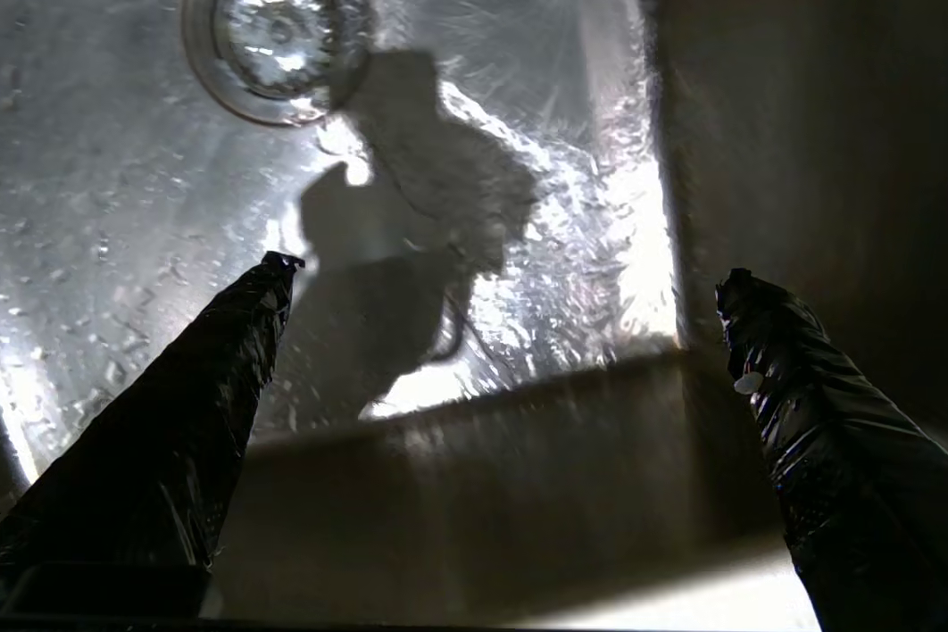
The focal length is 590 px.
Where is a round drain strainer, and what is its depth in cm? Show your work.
Pixel: (275, 50)
Edge pixels: (191, 62), (364, 62)
Apparent size = 364 − 191 = 173 px
Real size ≈ 10.2 cm
Depth = focal length × real size ÷ apparent size = 590 × 10.2 ÷ 173 = 34.8 cm
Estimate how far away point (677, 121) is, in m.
0.343
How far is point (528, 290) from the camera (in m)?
0.394
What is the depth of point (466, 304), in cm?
39.3
